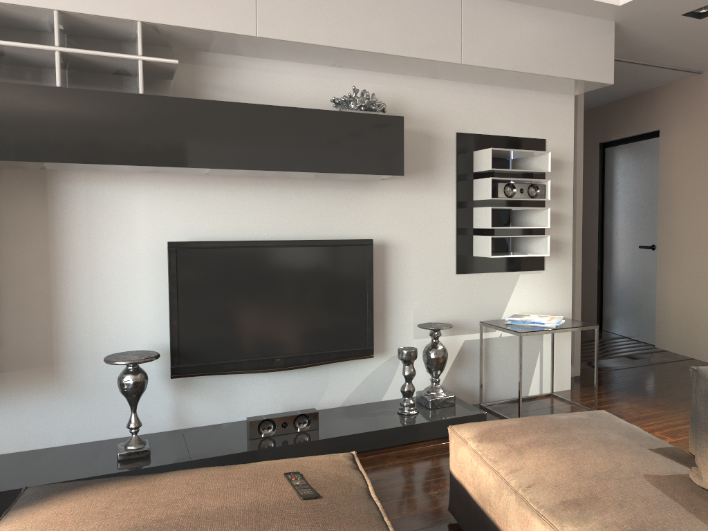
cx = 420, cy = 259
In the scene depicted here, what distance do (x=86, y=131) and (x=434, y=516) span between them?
2.20 metres

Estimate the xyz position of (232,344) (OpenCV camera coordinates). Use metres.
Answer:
(-0.99, 0.45, 3.19)

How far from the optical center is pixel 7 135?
8.22 ft

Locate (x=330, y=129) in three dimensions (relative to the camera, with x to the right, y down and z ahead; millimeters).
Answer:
(-464, -664, 3111)

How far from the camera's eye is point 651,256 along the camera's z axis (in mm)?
6001

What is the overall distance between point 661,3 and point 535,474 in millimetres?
2962

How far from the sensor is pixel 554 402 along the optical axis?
407cm

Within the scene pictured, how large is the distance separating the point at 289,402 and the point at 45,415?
1.19m

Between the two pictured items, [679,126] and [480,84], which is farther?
[679,126]

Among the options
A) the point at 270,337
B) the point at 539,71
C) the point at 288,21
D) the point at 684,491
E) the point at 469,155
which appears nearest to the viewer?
the point at 684,491

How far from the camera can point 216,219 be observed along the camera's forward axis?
3254mm

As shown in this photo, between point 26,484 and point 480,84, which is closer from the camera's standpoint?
point 26,484

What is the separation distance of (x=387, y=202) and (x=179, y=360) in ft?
4.80

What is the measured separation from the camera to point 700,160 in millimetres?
5292

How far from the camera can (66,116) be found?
2.59 meters

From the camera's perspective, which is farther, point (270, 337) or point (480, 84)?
point (480, 84)

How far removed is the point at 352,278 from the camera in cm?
347

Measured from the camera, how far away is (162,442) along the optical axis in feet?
9.92

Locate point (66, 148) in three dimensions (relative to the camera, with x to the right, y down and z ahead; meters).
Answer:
(-1.51, -0.48, 2.60)

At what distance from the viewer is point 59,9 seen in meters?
2.57

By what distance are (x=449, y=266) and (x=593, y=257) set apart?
11.4ft

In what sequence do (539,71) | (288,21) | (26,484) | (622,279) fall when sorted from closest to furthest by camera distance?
1. (26,484)
2. (288,21)
3. (539,71)
4. (622,279)

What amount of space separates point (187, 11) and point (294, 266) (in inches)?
52.9
